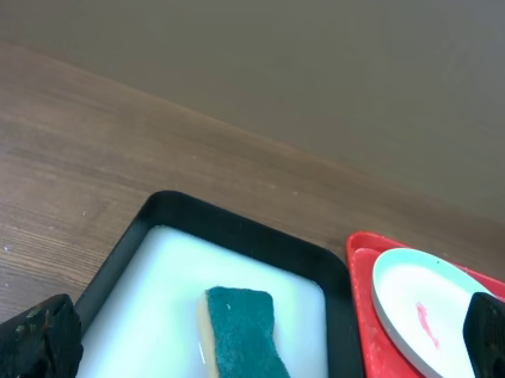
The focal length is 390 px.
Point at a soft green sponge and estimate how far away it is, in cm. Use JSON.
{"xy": [236, 314], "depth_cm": 20.6}
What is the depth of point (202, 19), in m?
0.542
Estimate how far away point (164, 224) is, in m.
0.344
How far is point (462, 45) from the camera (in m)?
0.554
